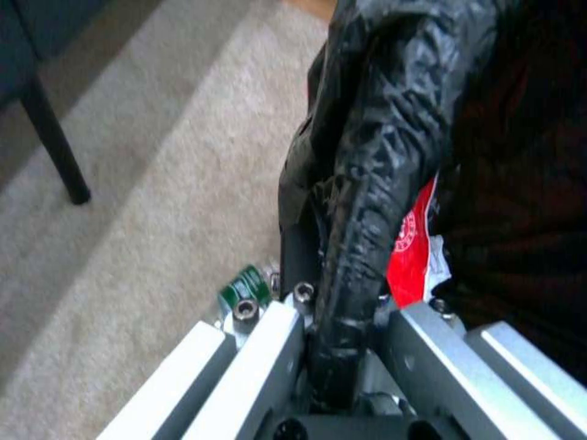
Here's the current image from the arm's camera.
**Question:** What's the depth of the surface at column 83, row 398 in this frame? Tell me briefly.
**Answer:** 353 mm from the camera.

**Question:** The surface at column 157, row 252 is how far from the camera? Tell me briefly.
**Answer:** I'd estimate 446 mm.

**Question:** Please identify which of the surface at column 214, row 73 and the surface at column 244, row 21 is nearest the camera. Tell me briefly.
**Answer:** The surface at column 214, row 73 is in front.

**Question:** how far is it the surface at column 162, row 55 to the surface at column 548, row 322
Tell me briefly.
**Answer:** I get 673 mm.

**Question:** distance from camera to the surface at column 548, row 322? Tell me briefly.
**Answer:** Somewhere near 213 mm.

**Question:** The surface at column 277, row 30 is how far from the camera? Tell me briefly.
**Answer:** 746 mm.

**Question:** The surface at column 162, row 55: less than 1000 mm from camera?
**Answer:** Yep.

